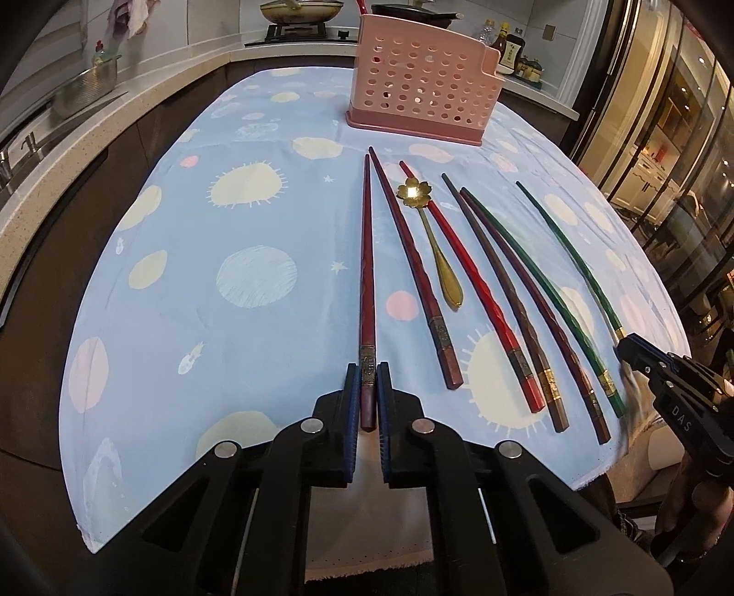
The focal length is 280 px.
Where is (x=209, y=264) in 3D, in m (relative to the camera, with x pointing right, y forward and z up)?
(-0.098, 0.155, 0.020)

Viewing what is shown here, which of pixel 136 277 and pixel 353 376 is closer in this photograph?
pixel 353 376

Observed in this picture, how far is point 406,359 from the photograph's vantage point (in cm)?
14.0

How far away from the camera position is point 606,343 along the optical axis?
165 mm

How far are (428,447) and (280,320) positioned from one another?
0.333 ft

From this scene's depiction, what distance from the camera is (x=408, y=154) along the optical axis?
26.4 centimetres

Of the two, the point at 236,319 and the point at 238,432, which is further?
the point at 236,319

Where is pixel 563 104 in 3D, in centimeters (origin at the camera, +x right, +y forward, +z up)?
(80.4, 74.0, 79.7)

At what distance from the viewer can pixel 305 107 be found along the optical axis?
0.317 metres

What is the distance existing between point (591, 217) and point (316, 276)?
0.363 meters

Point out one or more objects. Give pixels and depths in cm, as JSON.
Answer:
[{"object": "gold flower spoon", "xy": [431, 229], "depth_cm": 20.0}, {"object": "blue spotted tablecloth", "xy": [207, 284], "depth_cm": 14.7}, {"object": "pink perforated utensil holder", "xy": [420, 83], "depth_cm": 24.6}]

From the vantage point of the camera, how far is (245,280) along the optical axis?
0.153 metres

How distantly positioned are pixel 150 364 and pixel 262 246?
0.326 ft

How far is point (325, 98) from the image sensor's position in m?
0.346

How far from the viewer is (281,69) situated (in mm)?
435

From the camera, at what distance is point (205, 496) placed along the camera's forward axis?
0.141ft

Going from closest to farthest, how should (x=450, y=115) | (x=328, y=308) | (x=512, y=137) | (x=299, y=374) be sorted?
(x=299, y=374)
(x=328, y=308)
(x=450, y=115)
(x=512, y=137)

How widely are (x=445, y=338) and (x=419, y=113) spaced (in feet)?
0.905
